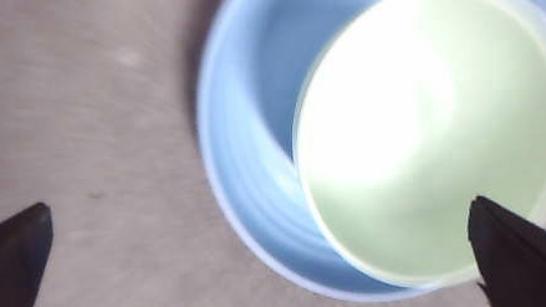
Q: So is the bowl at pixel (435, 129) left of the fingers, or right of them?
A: right
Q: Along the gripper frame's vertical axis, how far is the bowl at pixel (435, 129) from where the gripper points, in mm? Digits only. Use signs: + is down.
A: 61
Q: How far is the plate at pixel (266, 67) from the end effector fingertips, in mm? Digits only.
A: 158
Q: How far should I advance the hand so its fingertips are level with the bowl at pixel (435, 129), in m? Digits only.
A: 0.171
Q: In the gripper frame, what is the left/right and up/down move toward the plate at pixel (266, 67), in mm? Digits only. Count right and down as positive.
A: (1, 20)
